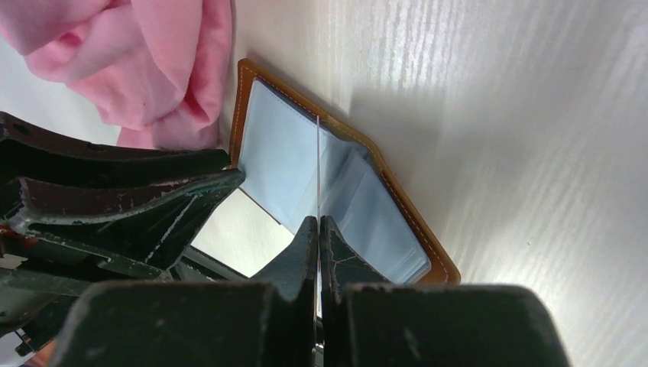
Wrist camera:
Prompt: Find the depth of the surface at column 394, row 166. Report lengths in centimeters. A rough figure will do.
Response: 17 cm

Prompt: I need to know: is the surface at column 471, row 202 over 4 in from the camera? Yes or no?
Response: Yes

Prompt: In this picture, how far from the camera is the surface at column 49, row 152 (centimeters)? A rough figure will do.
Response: 15 cm

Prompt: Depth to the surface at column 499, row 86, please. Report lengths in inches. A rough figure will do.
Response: 5 in

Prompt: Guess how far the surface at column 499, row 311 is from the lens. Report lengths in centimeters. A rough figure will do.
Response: 3 cm

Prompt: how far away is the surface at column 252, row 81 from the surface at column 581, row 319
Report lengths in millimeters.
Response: 202 mm

